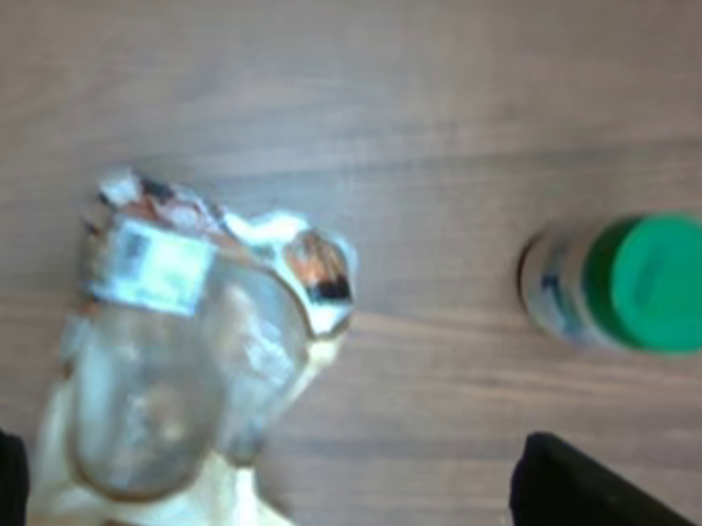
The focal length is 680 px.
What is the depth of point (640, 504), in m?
0.071
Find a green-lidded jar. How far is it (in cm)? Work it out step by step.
Position in the image: (629, 287)
Edge pixels: (627, 218), (627, 349)
Apparent span = 349 - 218 = 131 px
True span ~ 6.2 cm
Depth = focal length * true span / apparent span = 680 * 6.2 / 131 = 32.2 cm
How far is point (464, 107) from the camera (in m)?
0.396
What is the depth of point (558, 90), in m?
0.406
